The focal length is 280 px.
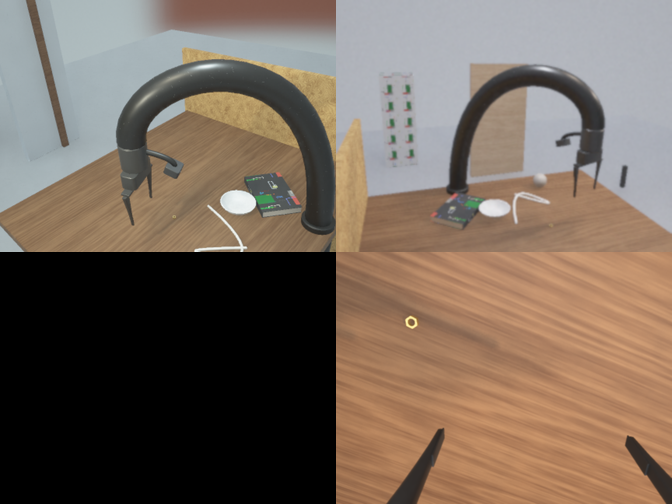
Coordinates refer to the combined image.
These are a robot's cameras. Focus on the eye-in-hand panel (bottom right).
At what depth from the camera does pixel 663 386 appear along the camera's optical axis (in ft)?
0.845

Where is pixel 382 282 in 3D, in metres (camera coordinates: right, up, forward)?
(-0.103, 0.081, 0.237)

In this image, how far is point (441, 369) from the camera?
26.3 centimetres

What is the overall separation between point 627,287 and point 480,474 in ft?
0.766

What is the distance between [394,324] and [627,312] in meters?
0.201

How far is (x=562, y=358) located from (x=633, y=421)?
0.097 meters

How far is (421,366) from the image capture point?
26.3 centimetres

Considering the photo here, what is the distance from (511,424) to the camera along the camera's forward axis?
0.281m

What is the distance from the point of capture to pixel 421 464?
0.129 m

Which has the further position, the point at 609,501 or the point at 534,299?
the point at 609,501

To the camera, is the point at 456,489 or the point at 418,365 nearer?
the point at 418,365

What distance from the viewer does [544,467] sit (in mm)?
298

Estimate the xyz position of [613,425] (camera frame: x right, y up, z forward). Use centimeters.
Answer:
(10.8, -4.7, 27.5)

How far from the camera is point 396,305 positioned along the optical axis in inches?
9.59

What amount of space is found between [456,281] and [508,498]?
0.237m

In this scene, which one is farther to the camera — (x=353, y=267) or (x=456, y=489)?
(x=456, y=489)

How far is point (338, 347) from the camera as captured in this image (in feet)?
0.855
